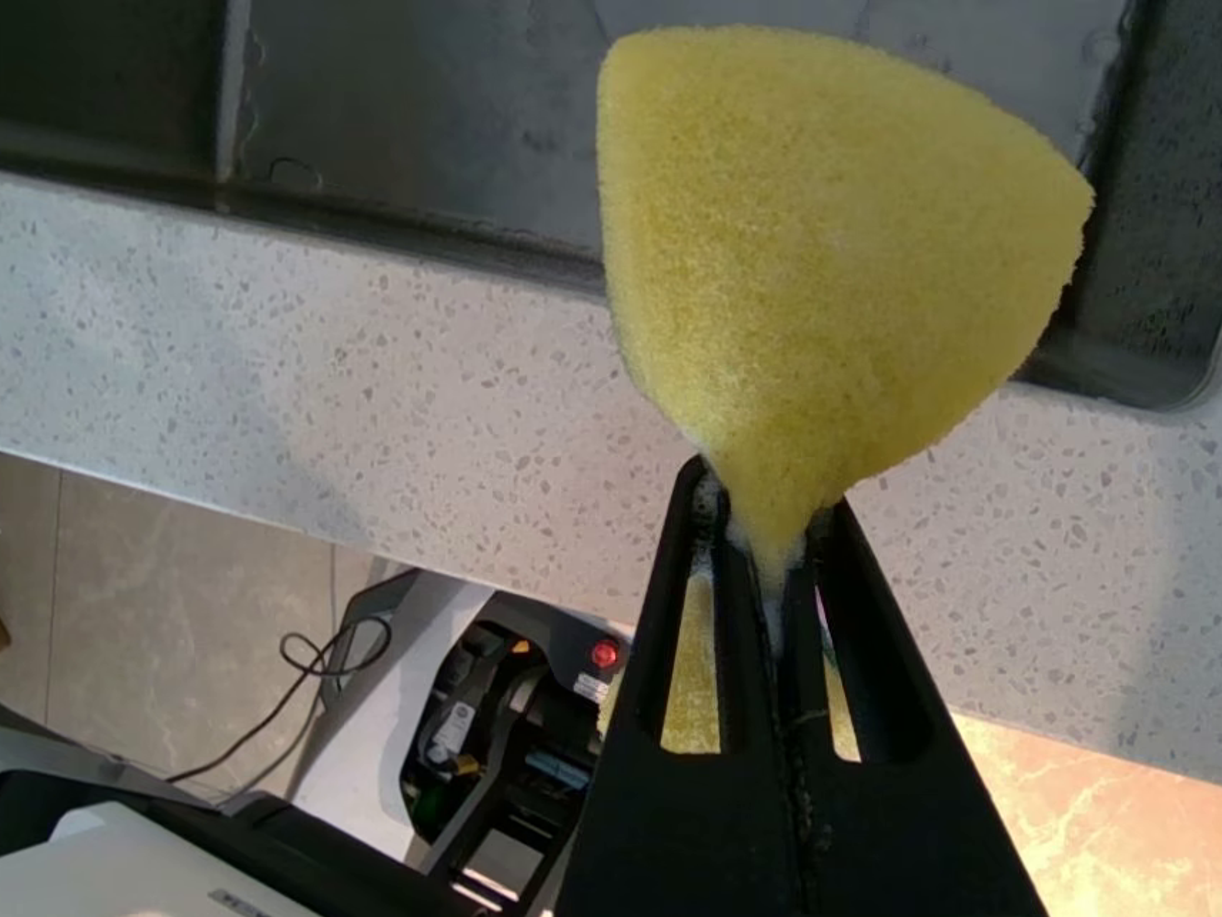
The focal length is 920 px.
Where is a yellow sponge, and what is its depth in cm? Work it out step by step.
Location: (844, 212)
Edges: (632, 373), (952, 82)
Apparent span = √((952 − 632)² + (373 − 82)²) = 433 px
Physical span ≈ 5.5 cm
Distance = focal length × physical span ÷ apparent span = 920 × 5.5 ÷ 433 = 11.7 cm
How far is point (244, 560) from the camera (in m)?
1.366
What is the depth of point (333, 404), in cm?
31.3
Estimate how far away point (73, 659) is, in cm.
144.2
